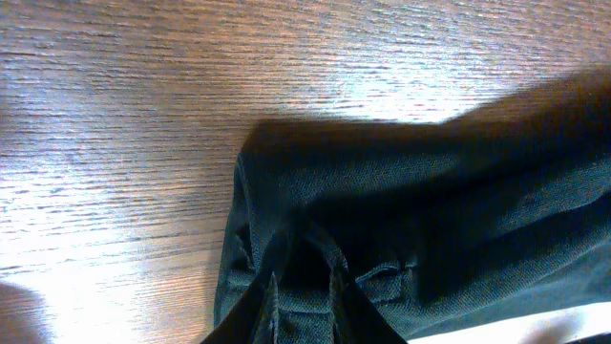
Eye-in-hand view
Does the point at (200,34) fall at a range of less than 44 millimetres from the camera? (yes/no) No.
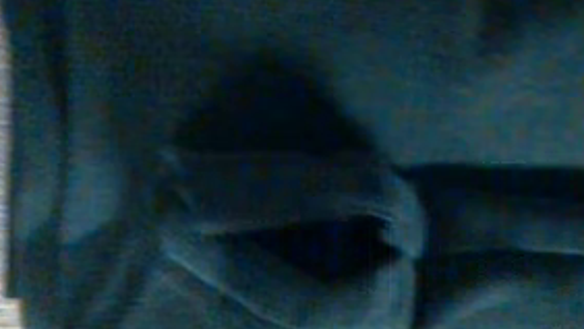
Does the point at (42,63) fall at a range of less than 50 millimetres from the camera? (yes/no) No.
